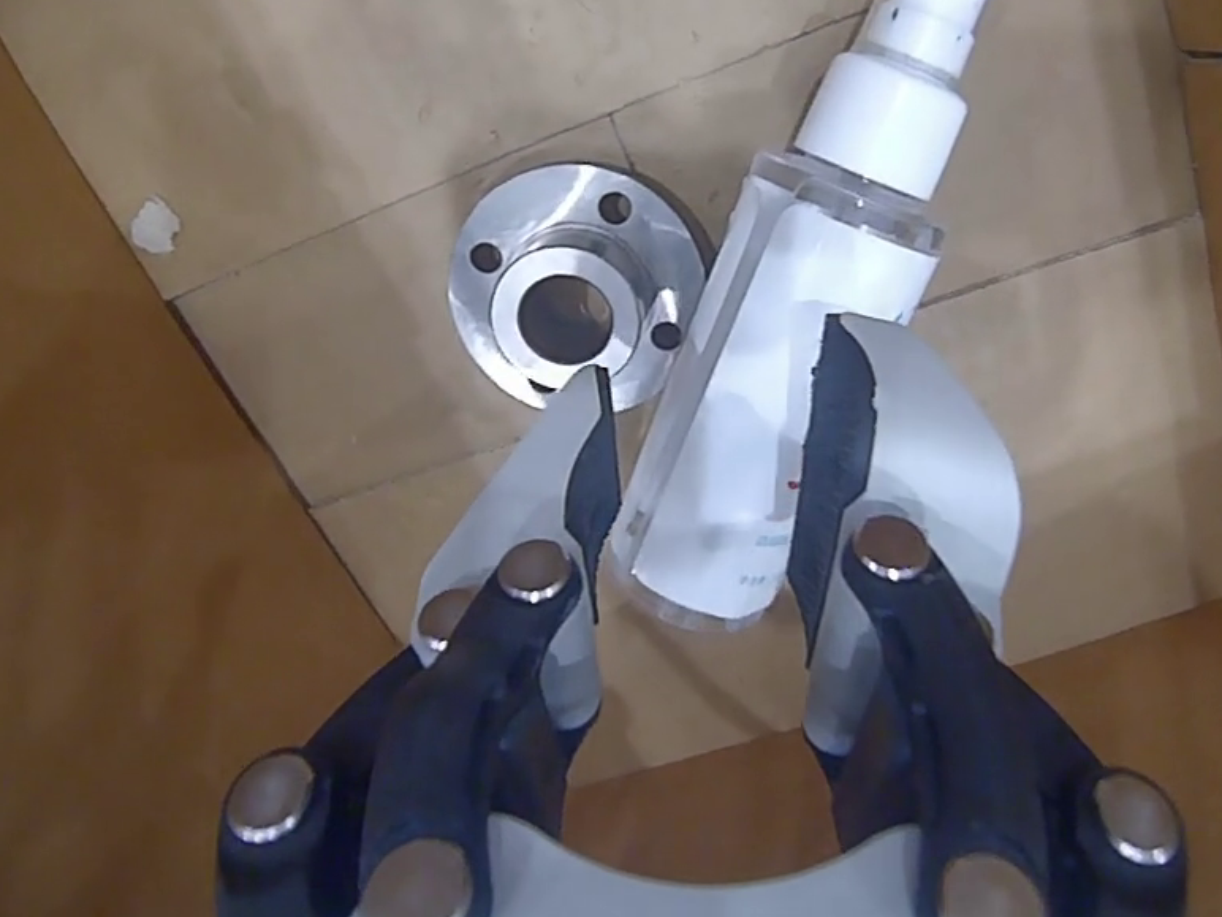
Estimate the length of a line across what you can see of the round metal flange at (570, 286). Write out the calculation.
Actual span ≈ 5.4 cm
Edge pixels: (528, 403), (613, 171)
Span in the image = √((613 − 528)² + (403 − 171)²) = 247 px
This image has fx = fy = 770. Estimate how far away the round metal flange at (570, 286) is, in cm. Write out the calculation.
Depth = focal length × actual span ÷ span in the image = 770 × 5.4 ÷ 247 = 16.8 cm
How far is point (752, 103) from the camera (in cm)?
15.3
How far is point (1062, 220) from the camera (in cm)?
16.3
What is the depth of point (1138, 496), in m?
0.189
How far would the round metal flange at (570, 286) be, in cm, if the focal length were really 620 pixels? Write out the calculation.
Depth = focal length × actual span ÷ span in the image = 620 × 5.4 ÷ 247 = 13.6 cm
